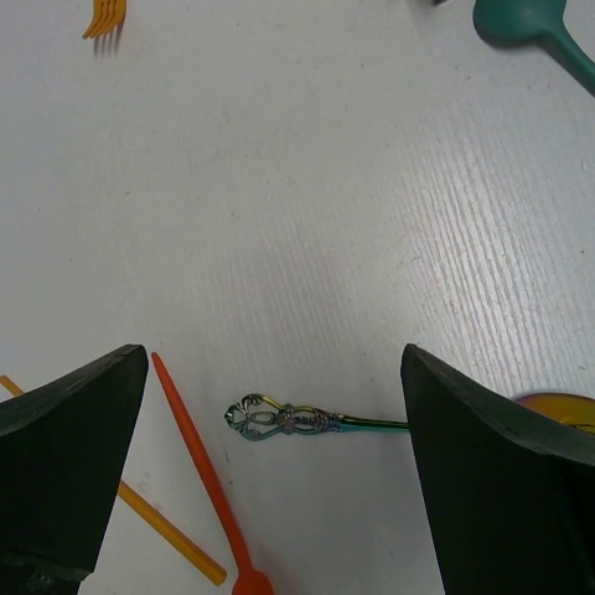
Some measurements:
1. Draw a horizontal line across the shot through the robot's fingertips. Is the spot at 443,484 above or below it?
The spot at 443,484 appears below the robot's fingertips in the shot.
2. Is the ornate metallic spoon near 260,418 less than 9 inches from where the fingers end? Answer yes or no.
yes
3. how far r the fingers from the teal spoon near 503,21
Around 8.8 inches to the teal spoon near 503,21.
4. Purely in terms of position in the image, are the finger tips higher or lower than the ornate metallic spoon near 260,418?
The finger tips are higher in the image.
